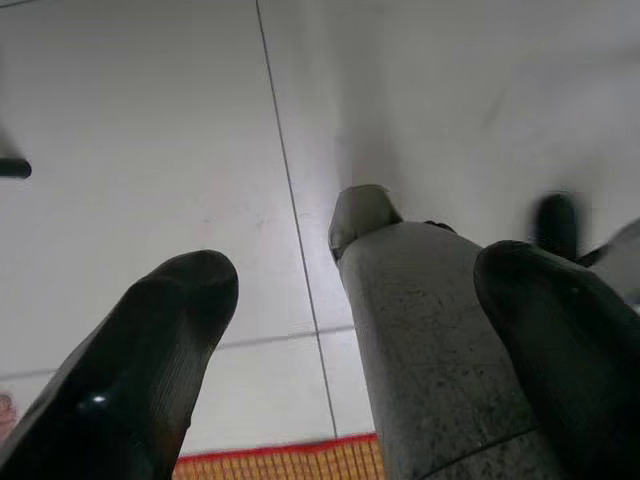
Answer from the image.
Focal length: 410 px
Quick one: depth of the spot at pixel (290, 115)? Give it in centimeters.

57.9 cm.

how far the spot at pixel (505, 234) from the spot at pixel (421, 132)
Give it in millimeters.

185 mm.

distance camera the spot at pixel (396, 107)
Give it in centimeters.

55.9 cm.

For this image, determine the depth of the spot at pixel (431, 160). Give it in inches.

22.3 in.

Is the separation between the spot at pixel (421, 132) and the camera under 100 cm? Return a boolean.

True

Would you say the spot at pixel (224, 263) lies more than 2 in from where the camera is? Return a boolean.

True

